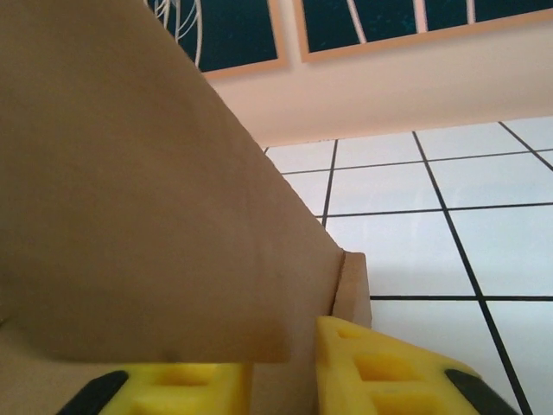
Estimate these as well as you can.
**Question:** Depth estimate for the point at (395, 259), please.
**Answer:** 9.5 inches

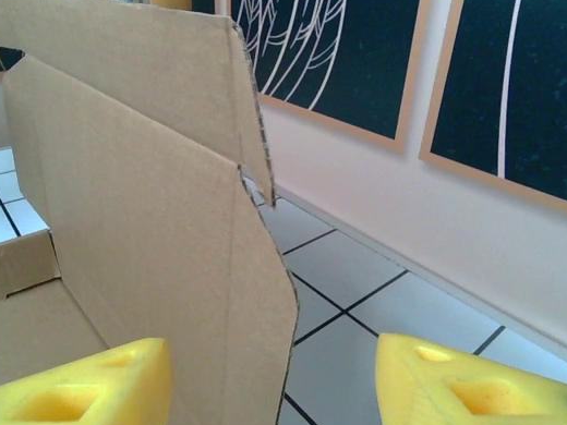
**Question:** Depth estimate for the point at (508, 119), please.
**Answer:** 14.7 inches

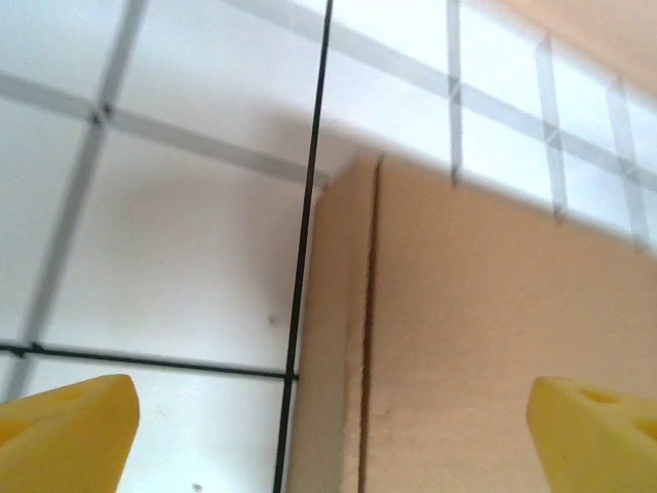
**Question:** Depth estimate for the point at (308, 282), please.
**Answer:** 7.9 inches

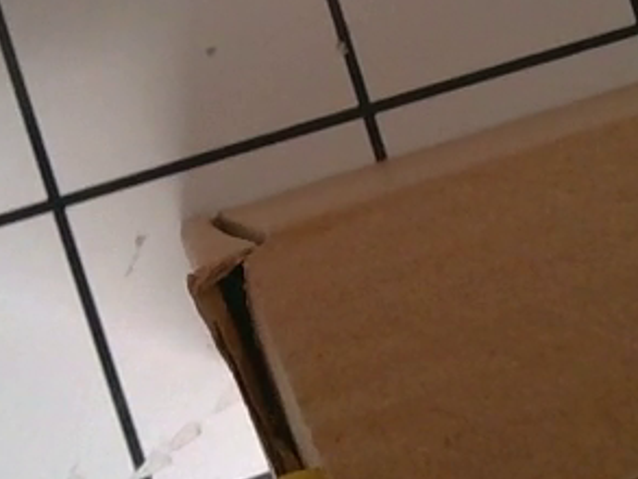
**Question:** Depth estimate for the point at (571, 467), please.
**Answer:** 3.0 inches

